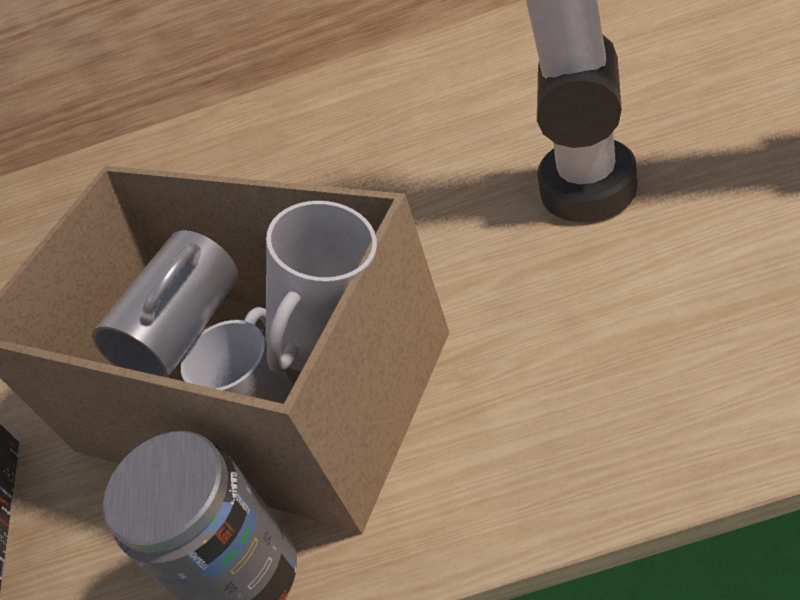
Give me the range from the camera to the mug located at (315, 253). A rough figure will do. Reply in plain English.
Answer:
Somewhere near 66 cm.
Find the distance between the jar located at (197, 522) and the camera. A rough figure will do. Reply in plain English.
Answer:
About 52 cm from the camera.
Relative to the surface at (367, 485), how far back does the surface at (114, 286) sit? A rough figure will do. Reply in plain English.
Answer:
Just about 14 cm.
How much distance separates the camera from the surface at (225, 508)? A rough figure will do. Reply in plain English.
Answer:
Depth: 54 cm.
From the camera, how far is the surface at (345, 234)? A rough figure will do. Reply in plain English.
Answer:
I'd say 64 cm.
